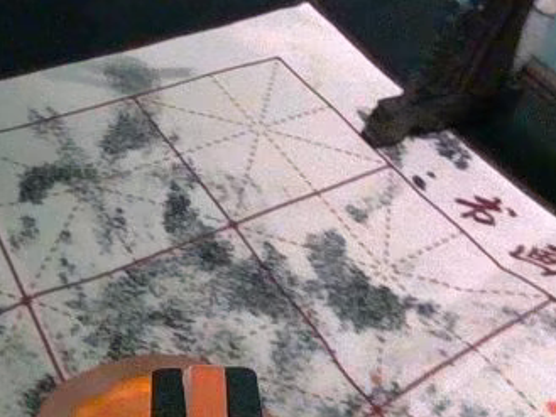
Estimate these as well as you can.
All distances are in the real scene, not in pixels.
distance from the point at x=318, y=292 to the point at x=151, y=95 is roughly 5.7 in
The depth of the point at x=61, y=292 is 10.2 in.
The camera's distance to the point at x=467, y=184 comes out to 14.0 in.
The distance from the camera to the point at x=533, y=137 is 15.4 in.
